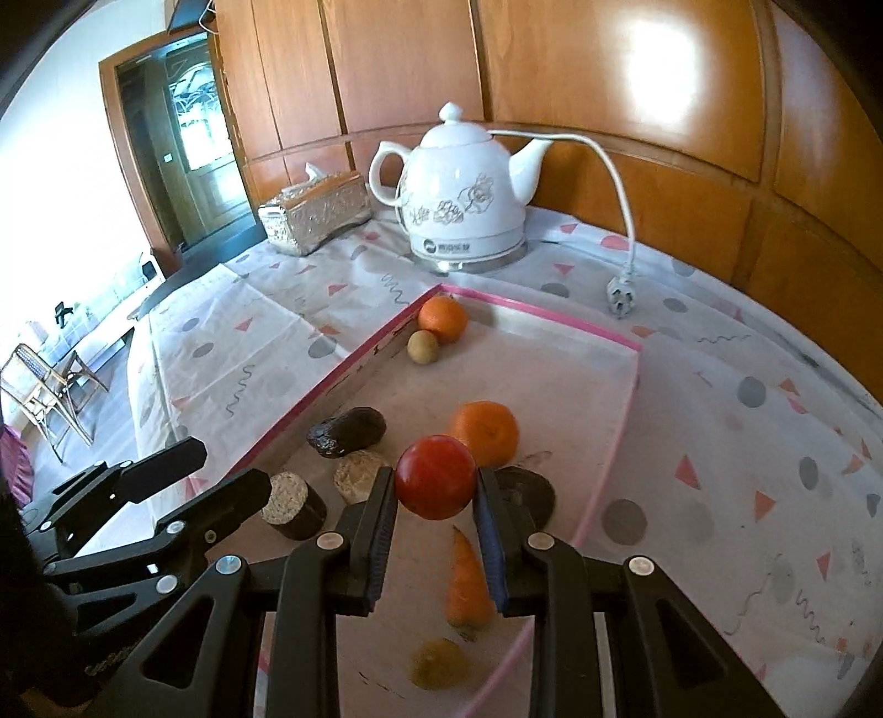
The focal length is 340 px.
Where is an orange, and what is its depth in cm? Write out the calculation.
Location: (486, 432)
Edges: (465, 404), (512, 461)
Span in the image = √((512 − 465)² + (461 − 404)²) = 74 px
Real span ≈ 4.2 cm
Distance from the camera = focal length × real span / span in the image = 340 × 4.2 / 74 = 19.3 cm
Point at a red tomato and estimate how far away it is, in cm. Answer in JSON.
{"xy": [436, 476], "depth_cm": 10.8}
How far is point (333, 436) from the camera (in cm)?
18.4
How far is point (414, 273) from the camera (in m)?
0.376
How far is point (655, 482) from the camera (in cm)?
17.5
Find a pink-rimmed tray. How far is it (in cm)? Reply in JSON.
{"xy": [552, 316], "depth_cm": 25.0}
